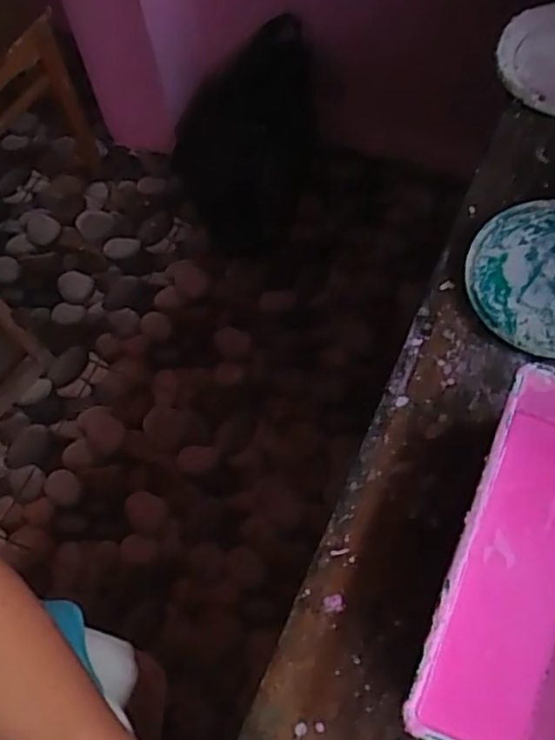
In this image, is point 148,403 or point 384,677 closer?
point 384,677

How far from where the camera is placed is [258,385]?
142.3 centimetres

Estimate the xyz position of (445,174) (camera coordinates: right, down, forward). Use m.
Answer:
(0.386, -0.447, 1.559)

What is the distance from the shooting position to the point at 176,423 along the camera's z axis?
1.39 m

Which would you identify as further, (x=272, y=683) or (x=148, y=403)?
(x=148, y=403)

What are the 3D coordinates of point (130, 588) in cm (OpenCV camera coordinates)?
(-27.1, 40.4, 123.1)

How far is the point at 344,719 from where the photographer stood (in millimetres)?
474

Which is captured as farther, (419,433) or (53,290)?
(53,290)

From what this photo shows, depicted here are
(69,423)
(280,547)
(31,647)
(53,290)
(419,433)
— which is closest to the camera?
(31,647)

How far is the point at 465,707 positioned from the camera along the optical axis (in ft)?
1.51

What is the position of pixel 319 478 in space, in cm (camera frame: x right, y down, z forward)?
(8.2, 21.2, 130.1)

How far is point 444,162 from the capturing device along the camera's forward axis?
1.55 m

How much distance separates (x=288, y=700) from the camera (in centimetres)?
48.2

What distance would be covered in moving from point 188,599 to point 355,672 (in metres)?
0.79

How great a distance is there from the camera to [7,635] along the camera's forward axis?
30.3cm

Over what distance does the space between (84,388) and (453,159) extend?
96.3 cm

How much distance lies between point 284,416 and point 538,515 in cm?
88.2

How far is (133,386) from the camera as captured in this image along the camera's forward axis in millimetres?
1420

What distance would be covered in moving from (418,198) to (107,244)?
0.75 metres

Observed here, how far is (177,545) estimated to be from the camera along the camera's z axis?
126.3 centimetres

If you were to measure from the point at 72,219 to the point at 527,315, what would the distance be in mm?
1310

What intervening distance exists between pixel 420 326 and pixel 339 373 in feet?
2.60

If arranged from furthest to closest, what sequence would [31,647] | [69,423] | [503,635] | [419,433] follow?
[69,423] → [419,433] → [503,635] → [31,647]
